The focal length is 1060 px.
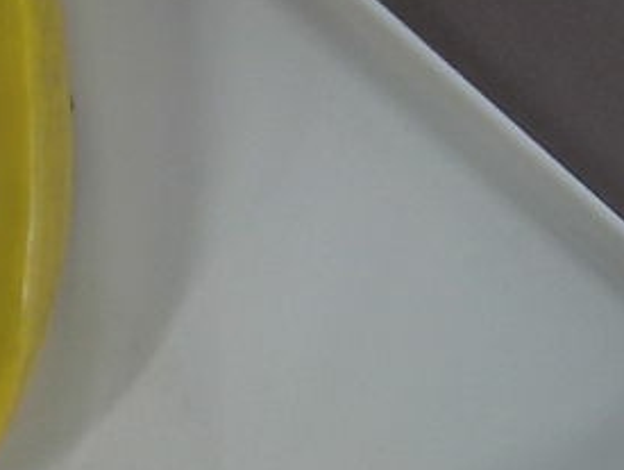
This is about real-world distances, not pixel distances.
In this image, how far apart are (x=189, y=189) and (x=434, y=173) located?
0.053 meters

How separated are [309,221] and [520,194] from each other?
1.84 inches

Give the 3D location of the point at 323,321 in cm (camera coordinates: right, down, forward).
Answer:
(0.3, 1.9, 23.4)

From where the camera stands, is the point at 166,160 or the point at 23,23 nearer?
the point at 23,23

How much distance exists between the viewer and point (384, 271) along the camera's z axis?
233 millimetres

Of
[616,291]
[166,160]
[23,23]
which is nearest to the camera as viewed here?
[23,23]

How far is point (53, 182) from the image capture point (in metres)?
0.186

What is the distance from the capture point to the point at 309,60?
22.0cm

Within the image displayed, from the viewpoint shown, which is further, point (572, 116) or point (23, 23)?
point (572, 116)

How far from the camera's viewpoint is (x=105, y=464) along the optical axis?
0.231 m

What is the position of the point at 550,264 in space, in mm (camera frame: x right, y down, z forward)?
(53, 7, 239)

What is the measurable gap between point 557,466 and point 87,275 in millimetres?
120

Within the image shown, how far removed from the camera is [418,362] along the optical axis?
24.0 cm

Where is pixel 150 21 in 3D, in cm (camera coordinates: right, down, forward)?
(-3.2, -4.2, 21.3)

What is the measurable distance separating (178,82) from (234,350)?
5.9 cm

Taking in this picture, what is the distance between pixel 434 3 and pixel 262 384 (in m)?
0.090

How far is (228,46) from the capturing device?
217 mm

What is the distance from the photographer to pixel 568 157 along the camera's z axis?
237 millimetres

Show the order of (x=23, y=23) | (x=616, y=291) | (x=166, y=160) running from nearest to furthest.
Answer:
(x=23, y=23) → (x=166, y=160) → (x=616, y=291)

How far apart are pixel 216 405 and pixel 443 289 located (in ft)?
0.187

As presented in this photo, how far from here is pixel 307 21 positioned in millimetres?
218

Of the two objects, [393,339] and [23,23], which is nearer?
[23,23]

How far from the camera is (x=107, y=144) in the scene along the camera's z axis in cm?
21.7
